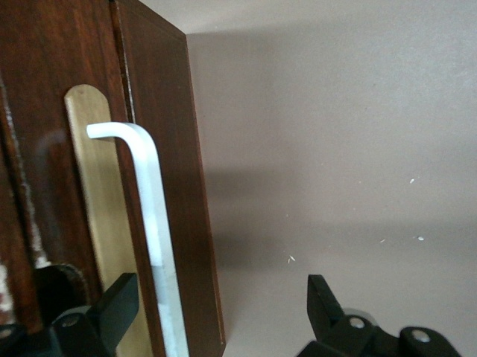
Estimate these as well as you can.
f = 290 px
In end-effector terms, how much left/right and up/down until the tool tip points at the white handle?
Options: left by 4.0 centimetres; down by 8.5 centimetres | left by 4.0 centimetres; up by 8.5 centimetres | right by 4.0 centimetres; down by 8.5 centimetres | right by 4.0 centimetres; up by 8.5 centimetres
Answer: left by 4.0 centimetres; up by 8.5 centimetres
